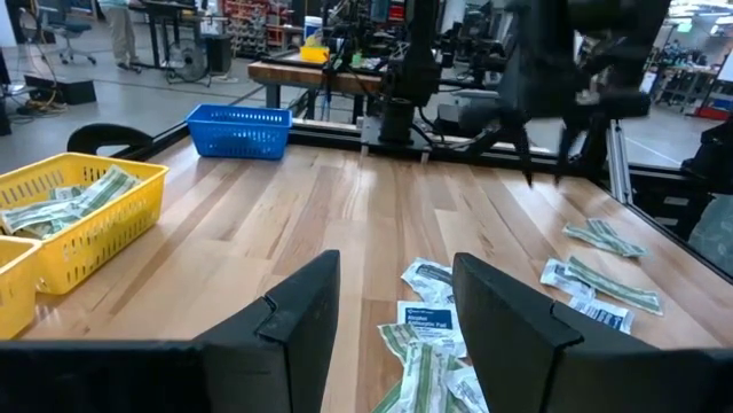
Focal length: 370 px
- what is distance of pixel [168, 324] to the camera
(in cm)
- 27.0 centimetres.
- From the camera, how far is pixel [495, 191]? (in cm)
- 58.5 centimetres.
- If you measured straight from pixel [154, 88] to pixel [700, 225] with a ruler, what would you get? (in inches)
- 178.4 inches.
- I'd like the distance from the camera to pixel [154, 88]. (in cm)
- 391.3 centimetres.
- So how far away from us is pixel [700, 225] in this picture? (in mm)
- 695 millimetres.
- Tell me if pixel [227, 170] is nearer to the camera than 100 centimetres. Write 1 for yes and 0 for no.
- 1
